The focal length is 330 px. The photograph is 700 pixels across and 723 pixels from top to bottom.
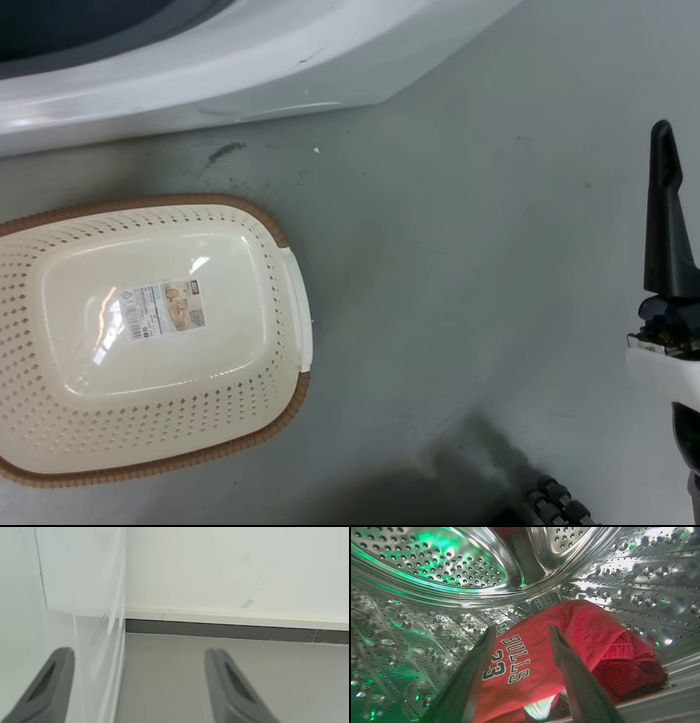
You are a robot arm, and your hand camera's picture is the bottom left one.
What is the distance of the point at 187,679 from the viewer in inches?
30.38

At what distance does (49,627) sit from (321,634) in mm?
860

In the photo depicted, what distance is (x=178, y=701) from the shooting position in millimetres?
713

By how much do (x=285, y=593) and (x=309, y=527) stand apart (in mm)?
159

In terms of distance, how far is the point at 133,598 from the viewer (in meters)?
0.853

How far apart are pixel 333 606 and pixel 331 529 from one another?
0.658 feet

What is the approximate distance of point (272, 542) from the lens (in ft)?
2.589

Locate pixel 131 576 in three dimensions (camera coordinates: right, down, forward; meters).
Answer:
(-0.107, -0.123, 0.822)

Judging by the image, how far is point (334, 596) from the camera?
2.848ft

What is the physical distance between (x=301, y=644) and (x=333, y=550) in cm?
25.8

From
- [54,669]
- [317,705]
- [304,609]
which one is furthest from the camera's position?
[304,609]

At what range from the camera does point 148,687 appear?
74.0 cm

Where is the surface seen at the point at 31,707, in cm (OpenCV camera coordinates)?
(-3.6, 2.1, 7.9)

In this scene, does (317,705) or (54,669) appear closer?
(54,669)

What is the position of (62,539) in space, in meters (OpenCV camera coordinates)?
(-0.069, -0.053, 0.200)

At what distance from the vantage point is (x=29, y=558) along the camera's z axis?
16.6 cm

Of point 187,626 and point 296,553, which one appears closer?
point 296,553

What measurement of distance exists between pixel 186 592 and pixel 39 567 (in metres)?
0.687

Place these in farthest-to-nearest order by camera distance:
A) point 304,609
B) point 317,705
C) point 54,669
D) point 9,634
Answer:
point 304,609 > point 317,705 > point 9,634 > point 54,669

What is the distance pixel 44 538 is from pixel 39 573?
0.018 m

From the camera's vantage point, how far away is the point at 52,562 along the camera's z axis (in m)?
0.183

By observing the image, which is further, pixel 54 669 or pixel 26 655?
pixel 26 655

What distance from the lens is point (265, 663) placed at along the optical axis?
853mm
